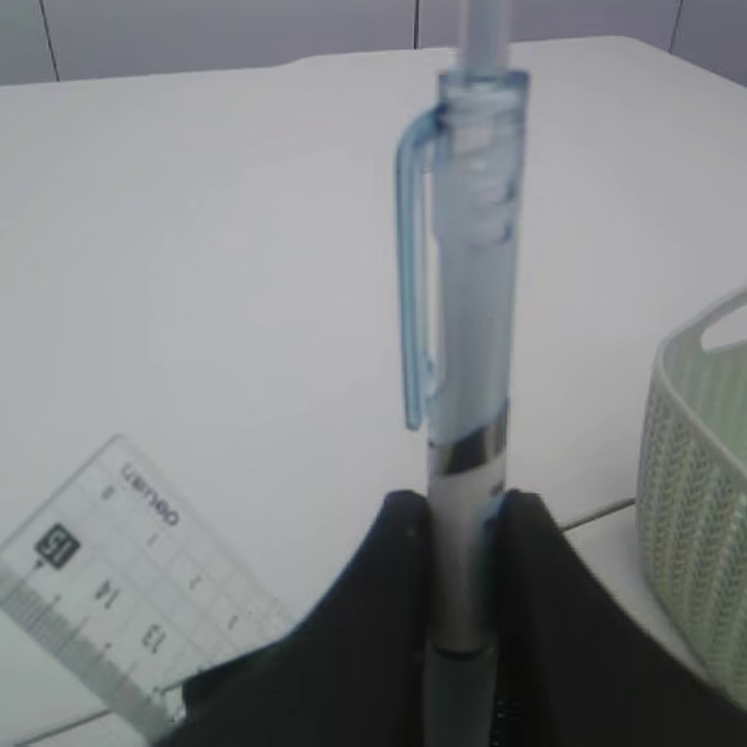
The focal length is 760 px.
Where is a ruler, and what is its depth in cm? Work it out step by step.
Location: (123, 585)
Endpoints: (43, 502), (203, 668)
Apparent size = √((203 - 43)² + (668 - 502)²) = 231 px
Real size ≈ 3.7 cm
Distance = focal length × real size / apparent size = 760 × 3.7 / 231 = 12.2 cm
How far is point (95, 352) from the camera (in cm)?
37.1
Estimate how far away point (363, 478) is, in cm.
31.5
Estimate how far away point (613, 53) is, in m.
0.88
